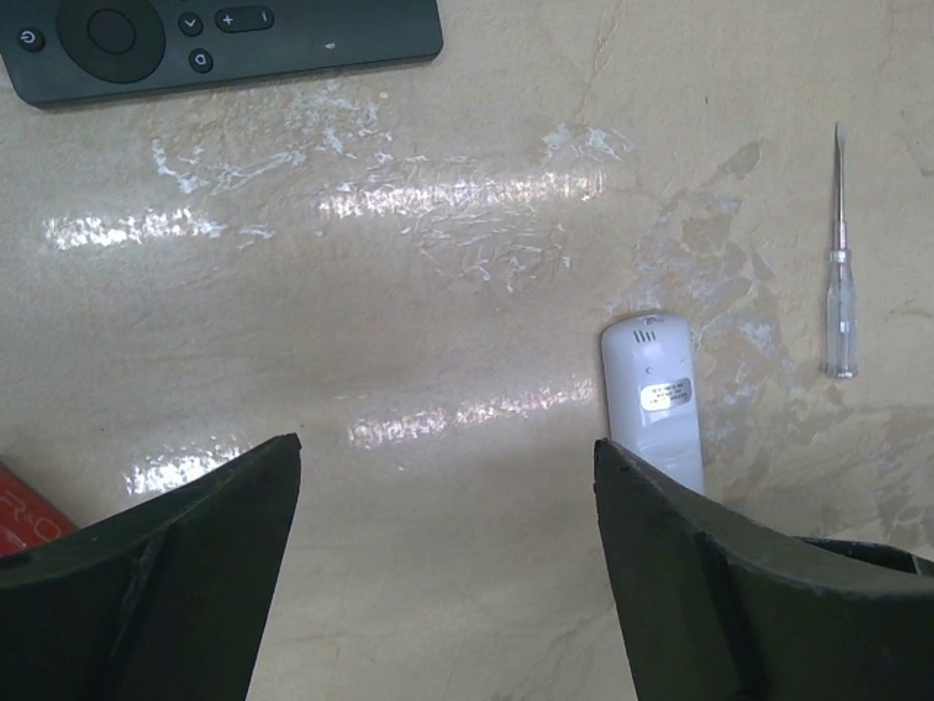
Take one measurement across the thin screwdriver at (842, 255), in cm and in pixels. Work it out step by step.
True size: about 13.8 cm
Opposite edges: (842, 123), (842, 377)
Size in the image = 377 - 123 = 254 px
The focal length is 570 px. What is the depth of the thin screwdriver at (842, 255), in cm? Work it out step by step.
Distance = focal length * true size / size in the image = 570 * 13.8 / 254 = 31.0 cm
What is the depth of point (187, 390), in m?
0.227
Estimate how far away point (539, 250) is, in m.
0.260
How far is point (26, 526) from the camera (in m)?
0.197
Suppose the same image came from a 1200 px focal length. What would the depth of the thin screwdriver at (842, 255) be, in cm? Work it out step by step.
Distance = focal length * true size / size in the image = 1200 * 13.8 / 254 = 65.2 cm
